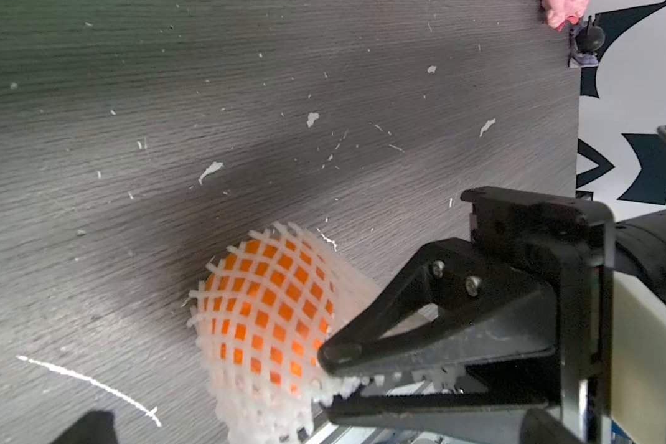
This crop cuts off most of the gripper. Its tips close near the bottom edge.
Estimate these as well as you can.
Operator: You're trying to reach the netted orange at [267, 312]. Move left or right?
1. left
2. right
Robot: 1
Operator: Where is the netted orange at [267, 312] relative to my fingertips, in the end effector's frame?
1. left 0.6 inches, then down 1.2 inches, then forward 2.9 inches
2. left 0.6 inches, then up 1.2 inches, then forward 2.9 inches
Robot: 1
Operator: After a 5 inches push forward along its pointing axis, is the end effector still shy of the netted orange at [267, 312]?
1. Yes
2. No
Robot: 2
